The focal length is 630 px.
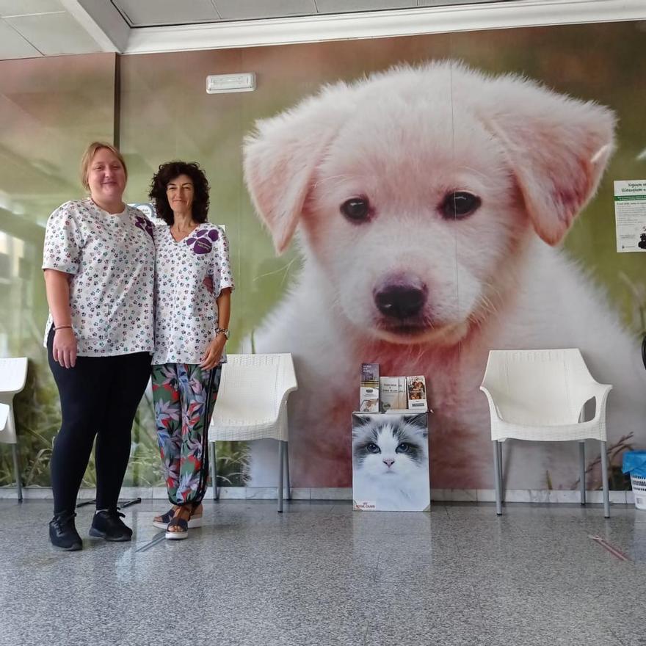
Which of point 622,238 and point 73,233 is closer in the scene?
point 73,233

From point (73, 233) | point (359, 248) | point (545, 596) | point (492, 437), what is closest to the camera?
point (545, 596)

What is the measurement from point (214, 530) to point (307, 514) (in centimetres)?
60

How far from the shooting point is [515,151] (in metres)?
3.56

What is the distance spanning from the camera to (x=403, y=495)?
3119mm

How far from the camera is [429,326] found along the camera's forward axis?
140 inches

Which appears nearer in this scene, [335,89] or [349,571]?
[349,571]

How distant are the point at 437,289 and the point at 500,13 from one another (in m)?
1.68

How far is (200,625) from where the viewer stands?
4.64 ft

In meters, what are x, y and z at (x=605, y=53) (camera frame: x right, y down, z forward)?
(1.63, -1.56, 3.63)

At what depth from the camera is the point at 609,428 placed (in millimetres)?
3443

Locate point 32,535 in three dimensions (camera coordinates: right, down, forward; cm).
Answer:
(-116, 85, 250)

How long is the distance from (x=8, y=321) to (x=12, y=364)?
0.96 ft

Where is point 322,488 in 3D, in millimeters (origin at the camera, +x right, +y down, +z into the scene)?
(-2, 945, 3578)

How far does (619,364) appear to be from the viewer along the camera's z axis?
3480mm

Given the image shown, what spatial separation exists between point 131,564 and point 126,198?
2558mm

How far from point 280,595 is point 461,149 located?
2743mm

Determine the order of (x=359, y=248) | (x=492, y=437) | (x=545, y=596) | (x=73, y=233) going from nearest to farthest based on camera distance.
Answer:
(x=545, y=596), (x=73, y=233), (x=492, y=437), (x=359, y=248)

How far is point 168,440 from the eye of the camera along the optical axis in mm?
2412

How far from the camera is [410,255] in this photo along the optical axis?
11.6 feet

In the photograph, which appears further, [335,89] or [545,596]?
[335,89]

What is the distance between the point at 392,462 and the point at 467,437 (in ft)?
1.89

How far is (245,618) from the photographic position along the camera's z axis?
1458mm
